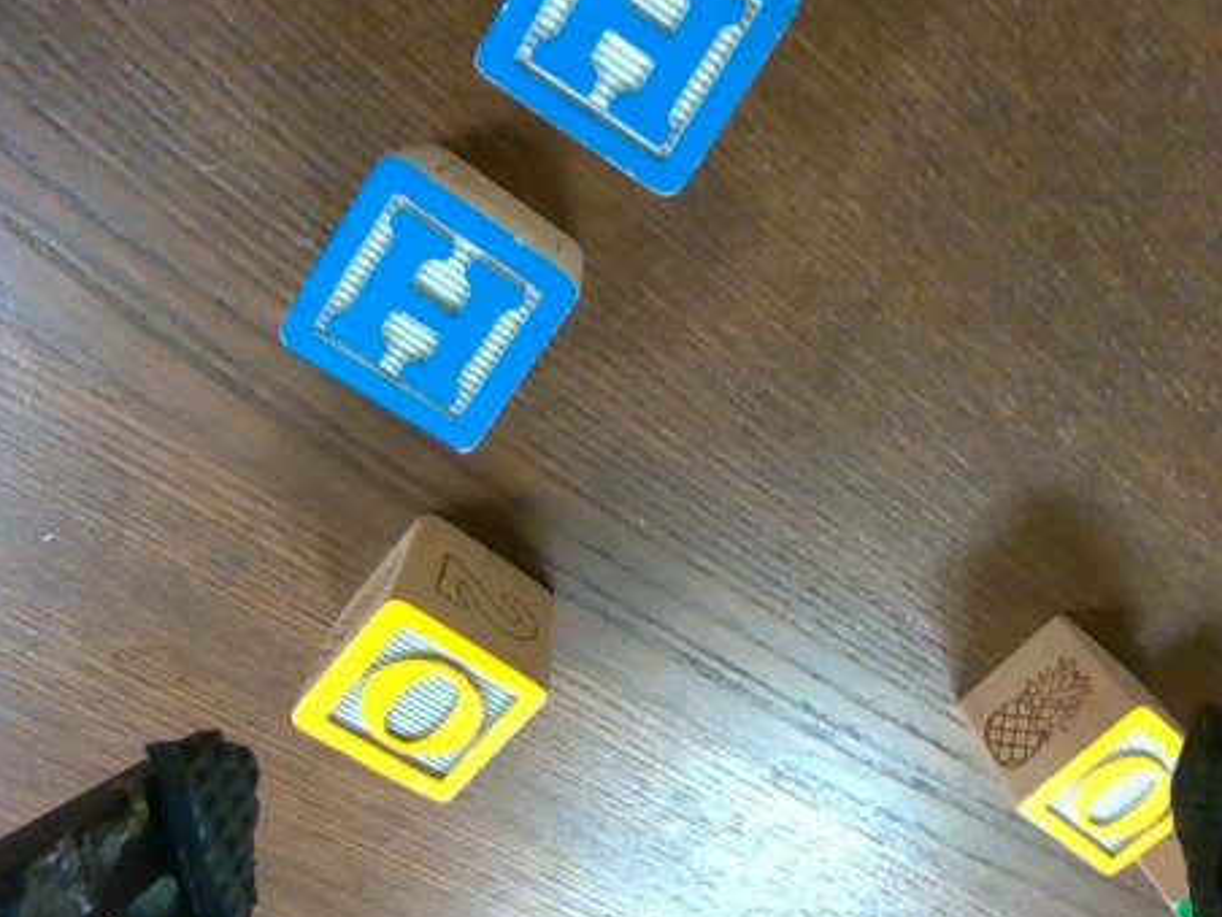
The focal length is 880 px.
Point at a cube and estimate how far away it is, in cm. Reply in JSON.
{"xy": [425, 691], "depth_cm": 13.9}
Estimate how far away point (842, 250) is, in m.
0.149
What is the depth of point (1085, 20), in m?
0.138
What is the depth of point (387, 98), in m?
0.133
